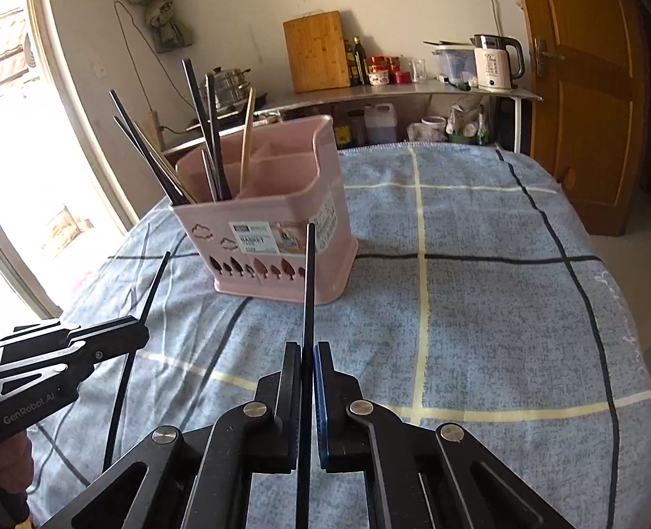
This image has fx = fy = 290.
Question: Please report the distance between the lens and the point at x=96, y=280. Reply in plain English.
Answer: 15.4 in.

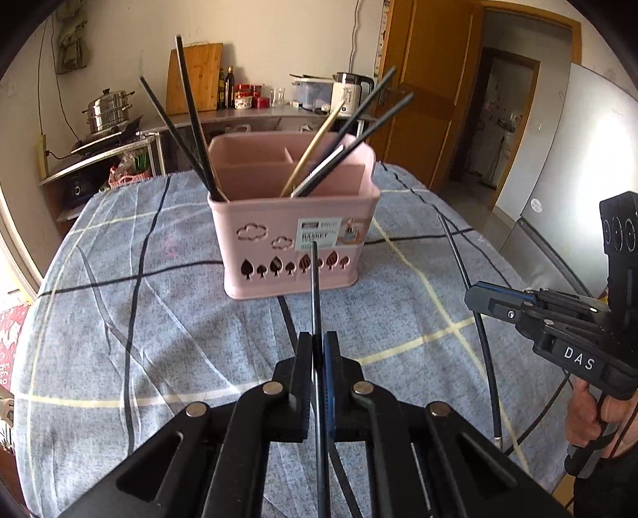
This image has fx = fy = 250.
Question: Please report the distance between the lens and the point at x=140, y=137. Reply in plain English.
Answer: 31.3 in.

